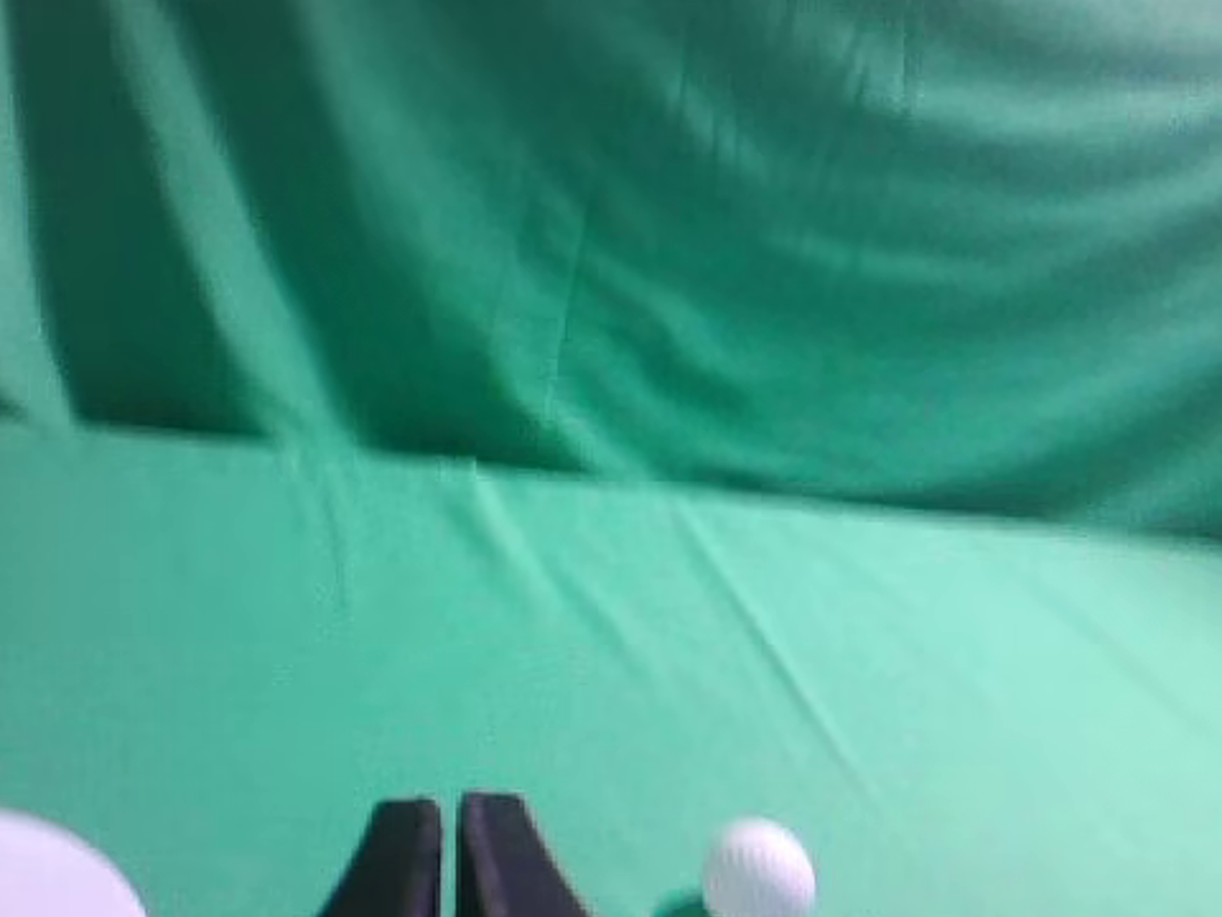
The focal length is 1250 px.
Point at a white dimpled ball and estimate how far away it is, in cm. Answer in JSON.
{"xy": [759, 872], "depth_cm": 43.8}
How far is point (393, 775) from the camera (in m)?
0.505
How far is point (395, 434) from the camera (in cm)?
80.5
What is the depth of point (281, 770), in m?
0.495
